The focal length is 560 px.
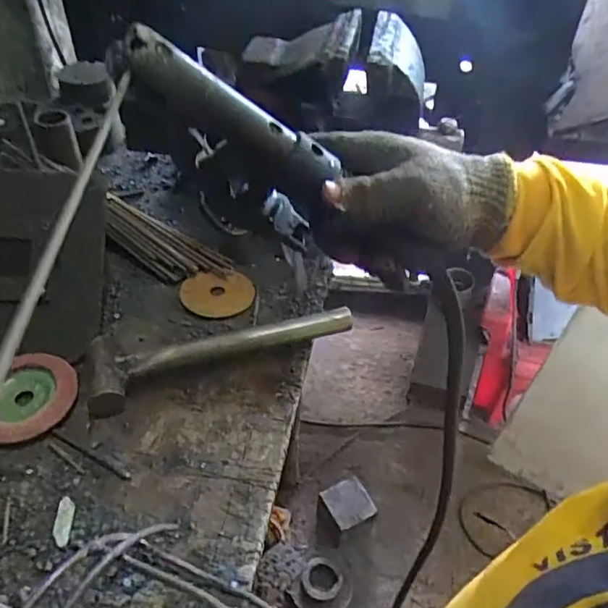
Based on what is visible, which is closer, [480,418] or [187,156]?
[187,156]

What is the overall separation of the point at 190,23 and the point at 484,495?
1250 millimetres

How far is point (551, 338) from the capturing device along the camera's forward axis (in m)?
1.379

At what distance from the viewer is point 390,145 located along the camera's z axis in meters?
0.343

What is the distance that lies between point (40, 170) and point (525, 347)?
1181mm

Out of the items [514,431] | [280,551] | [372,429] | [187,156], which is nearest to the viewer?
[187,156]

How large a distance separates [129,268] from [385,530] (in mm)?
958

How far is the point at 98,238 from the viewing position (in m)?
0.533

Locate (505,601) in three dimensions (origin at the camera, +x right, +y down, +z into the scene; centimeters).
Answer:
(10.4, 15.4, 29.1)

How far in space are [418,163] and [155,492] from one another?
308mm

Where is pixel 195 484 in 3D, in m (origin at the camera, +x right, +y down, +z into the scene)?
(-0.084, 0.140, 0.435)

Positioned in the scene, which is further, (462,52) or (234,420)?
(462,52)

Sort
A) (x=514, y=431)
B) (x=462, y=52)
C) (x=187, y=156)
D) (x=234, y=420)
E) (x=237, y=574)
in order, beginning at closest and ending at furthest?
(x=187, y=156), (x=237, y=574), (x=234, y=420), (x=462, y=52), (x=514, y=431)

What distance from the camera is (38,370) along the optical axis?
0.498 metres

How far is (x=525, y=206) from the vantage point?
1.152 feet

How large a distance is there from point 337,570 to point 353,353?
0.595 m

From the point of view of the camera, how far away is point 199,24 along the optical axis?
1.166m

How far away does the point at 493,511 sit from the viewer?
132.1 cm

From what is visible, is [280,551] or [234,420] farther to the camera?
[280,551]

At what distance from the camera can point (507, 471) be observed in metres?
1.358

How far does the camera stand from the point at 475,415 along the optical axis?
4.861 ft

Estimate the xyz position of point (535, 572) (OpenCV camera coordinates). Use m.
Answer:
(0.120, 0.140, 0.292)

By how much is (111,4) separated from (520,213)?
106.8 centimetres
